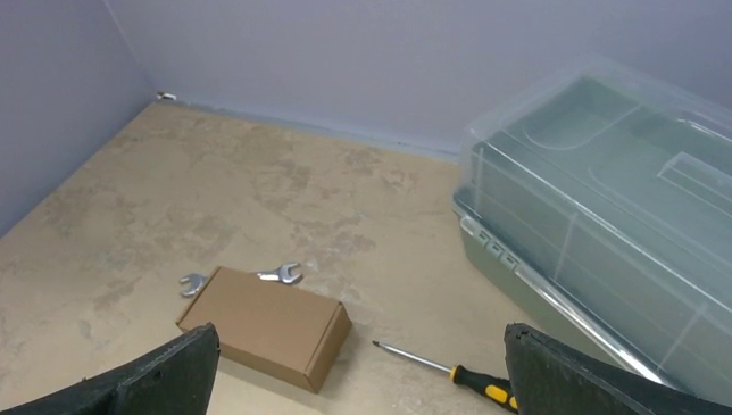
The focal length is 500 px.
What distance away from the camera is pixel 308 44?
767mm

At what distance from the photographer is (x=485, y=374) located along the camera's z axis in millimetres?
505

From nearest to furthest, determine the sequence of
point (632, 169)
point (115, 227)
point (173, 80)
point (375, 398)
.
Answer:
point (632, 169), point (375, 398), point (115, 227), point (173, 80)

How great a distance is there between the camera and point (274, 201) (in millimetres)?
760

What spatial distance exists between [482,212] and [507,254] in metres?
0.053

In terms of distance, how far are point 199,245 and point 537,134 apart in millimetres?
498

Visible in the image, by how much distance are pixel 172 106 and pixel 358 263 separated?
0.578m

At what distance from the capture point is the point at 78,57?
90.0cm

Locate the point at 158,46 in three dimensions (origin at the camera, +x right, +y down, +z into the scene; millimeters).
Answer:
(-393, -305, 946)

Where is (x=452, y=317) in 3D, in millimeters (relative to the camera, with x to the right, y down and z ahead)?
(103, 131, 579)

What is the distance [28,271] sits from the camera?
2.453 ft

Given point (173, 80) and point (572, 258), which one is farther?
point (173, 80)

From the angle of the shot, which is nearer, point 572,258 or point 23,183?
point 572,258

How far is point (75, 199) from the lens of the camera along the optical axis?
84.4 centimetres

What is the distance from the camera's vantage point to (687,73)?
54.2 centimetres

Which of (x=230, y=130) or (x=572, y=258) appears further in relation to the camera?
(x=230, y=130)

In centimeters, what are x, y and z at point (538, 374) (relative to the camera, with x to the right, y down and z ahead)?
(4.1, 4.0, 11.6)

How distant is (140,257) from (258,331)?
28.5 cm

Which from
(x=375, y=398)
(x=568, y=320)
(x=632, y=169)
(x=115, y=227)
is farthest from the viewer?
(x=115, y=227)

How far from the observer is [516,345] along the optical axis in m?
0.135

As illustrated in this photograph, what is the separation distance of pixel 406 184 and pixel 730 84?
15.90 inches

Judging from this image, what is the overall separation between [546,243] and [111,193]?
0.714 meters

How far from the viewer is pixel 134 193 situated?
0.827 metres
